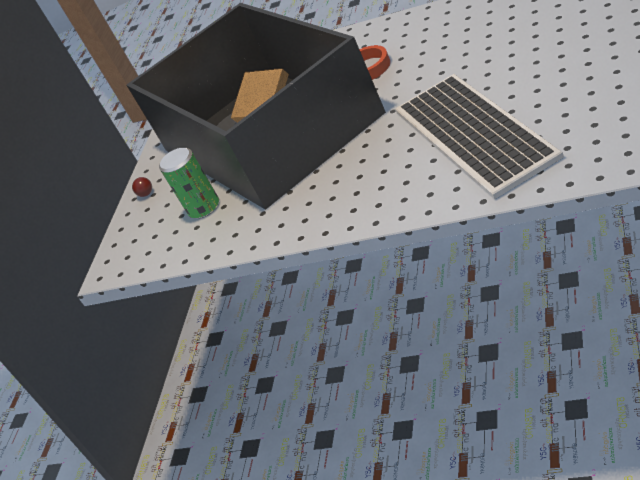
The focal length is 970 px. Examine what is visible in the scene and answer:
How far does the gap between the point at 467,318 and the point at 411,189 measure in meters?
0.66

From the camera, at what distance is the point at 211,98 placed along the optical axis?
80.73 inches

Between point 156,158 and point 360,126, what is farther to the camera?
point 156,158

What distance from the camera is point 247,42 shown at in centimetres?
205.4

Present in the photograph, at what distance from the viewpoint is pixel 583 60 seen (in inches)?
67.06

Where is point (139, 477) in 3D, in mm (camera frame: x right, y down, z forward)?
(-413, 544, 2229)

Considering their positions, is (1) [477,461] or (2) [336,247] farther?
(1) [477,461]

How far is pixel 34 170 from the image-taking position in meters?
2.10

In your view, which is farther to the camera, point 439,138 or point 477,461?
point 477,461

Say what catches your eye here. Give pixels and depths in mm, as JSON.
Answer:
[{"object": "can", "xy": [189, 183], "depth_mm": 1747}, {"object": "keyboard", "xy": [478, 135], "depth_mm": 1630}]

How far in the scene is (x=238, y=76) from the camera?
207.0 cm

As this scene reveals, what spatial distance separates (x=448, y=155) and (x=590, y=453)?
0.65 meters

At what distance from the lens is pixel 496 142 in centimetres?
159.8

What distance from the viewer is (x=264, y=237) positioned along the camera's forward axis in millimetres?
1680

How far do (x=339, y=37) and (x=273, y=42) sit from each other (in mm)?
287

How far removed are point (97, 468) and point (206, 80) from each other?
2.887 feet

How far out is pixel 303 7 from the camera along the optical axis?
372.7cm

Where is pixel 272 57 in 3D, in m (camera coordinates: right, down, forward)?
(-0.100, -0.386, 2.056)
